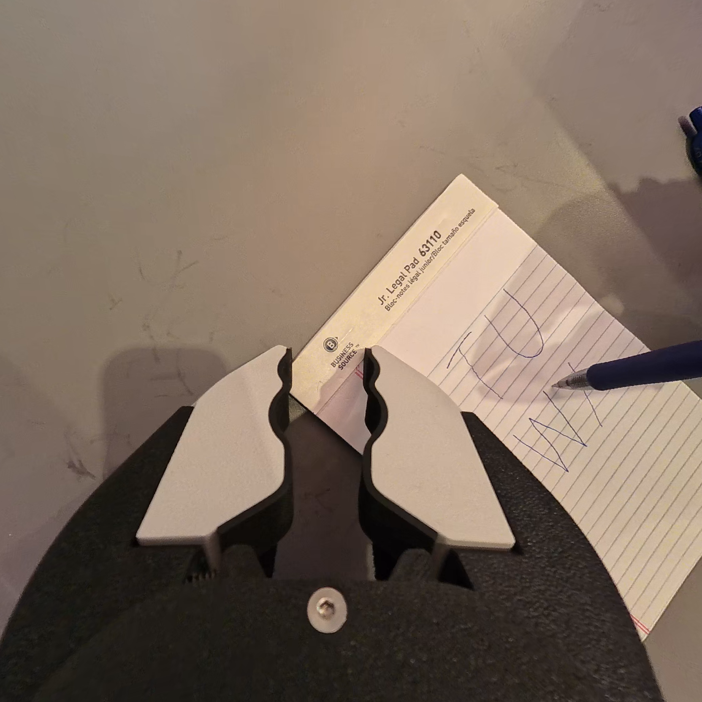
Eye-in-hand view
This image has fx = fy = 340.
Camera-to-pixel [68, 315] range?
About 132 mm from the camera.
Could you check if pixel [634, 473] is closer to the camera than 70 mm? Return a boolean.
false
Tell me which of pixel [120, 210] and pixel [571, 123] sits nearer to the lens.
That's pixel [120, 210].
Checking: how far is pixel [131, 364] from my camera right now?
Close to 134 mm.
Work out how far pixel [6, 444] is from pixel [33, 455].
Around 11 mm.
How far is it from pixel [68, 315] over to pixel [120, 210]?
Around 48 mm.
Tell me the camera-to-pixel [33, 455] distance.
It's roughly 124 mm from the lens.
